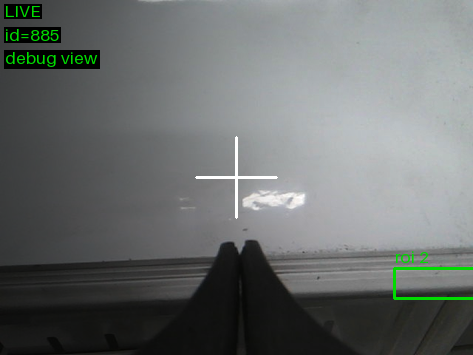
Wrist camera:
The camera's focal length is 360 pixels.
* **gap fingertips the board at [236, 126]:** 9cm
